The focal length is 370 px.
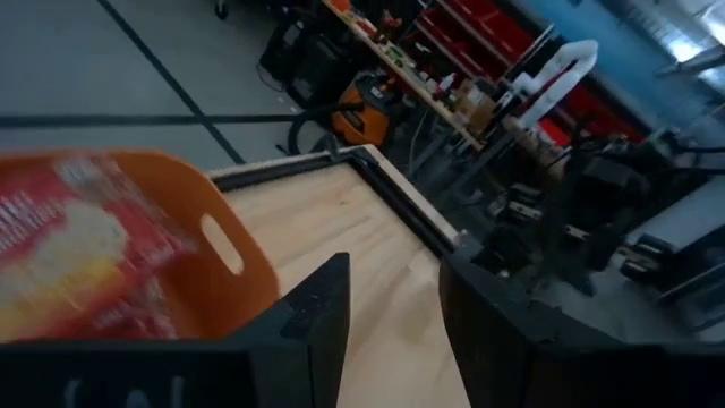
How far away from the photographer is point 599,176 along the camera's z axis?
16.53 inches

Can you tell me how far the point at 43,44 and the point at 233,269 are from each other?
6.484 feet

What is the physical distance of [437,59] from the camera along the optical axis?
303.4 cm

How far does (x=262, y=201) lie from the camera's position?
1.757ft

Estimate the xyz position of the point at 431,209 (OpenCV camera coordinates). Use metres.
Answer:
(0.156, 0.003, 0.871)

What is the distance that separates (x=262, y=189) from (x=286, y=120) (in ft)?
6.85

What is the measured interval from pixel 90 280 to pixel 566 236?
0.46 m

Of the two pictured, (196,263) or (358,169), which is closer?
(196,263)

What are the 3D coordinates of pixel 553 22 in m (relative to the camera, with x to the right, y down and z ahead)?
(1.907, -1.880, 3.681)

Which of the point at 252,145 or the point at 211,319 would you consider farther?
the point at 252,145

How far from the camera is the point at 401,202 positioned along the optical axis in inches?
31.48

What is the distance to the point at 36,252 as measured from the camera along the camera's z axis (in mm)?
199

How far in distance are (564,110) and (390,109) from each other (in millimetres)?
1921

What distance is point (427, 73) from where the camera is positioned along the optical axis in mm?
2974

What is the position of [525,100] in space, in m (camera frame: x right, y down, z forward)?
(1.007, -0.676, 2.298)

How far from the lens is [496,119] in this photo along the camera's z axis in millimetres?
2486

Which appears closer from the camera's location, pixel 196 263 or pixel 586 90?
pixel 196 263

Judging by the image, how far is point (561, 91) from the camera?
212.7 cm

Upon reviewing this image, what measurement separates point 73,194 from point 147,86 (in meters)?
1.96

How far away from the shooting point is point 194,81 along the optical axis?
84.40 inches

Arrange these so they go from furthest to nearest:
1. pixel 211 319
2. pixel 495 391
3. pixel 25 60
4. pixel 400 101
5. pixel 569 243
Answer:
pixel 400 101 → pixel 25 60 → pixel 569 243 → pixel 211 319 → pixel 495 391

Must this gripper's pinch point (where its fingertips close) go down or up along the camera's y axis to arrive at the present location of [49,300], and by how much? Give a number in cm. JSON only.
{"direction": "down", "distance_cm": 3.0}

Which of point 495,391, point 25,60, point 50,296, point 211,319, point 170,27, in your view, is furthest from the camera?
point 170,27

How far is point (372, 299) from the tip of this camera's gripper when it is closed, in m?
0.45

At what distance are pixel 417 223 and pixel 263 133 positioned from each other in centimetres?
171.2

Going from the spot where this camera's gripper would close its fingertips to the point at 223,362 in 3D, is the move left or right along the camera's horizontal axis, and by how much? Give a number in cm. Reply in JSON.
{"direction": "left", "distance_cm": 2.3}

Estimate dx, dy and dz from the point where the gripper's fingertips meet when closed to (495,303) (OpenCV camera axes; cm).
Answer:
(1.6, 0.0, -3.7)
